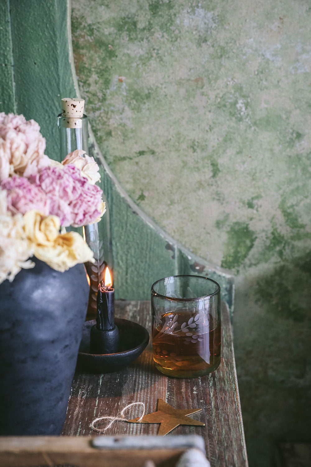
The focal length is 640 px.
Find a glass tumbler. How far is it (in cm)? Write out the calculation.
Location: (186, 325)
Edges: (184, 275), (187, 377)
Size in pixels = sqrt((187 - 184)^2 + (377 - 275)^2) = 102 px
Actual size: about 10.8 cm
Distance from the camera = focal length * actual size / size in pixels = 640 * 10.8 / 102 = 67.8 cm
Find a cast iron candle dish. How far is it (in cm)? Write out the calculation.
Location: (109, 337)
Edges: (108, 268), (108, 372)
Size in pixels = 372 - 268 = 104 px
Actual size: about 11.0 cm
Distance from the camera = focal length * actual size / size in pixels = 640 * 11.0 / 104 = 67.7 cm
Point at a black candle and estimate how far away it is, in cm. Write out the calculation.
Location: (105, 320)
Edges: (102, 353), (107, 267)
Size in pixels = sqrt((107 - 102)^2 + (353 - 267)^2) = 86 px
Actual size: about 9.1 cm
Distance from the camera = focal length * actual size / size in pixels = 640 * 9.1 / 86 = 67.7 cm
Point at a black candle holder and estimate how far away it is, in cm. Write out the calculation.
Location: (124, 349)
Edges: (77, 362), (148, 333)
Size in pixels = sqrt((148 - 77)^2 + (362 - 333)^2) = 77 px
Actual size: about 8.1 cm
Distance from the camera = focal length * actual size / size in pixels = 640 * 8.1 / 77 = 67.3 cm
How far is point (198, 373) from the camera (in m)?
0.674
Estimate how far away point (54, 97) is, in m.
0.807
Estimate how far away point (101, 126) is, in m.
0.828
